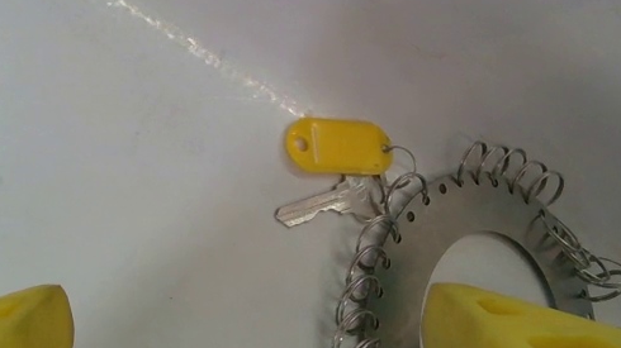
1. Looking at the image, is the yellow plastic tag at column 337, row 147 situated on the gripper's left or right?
right
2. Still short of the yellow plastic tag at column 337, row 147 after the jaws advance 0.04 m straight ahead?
yes
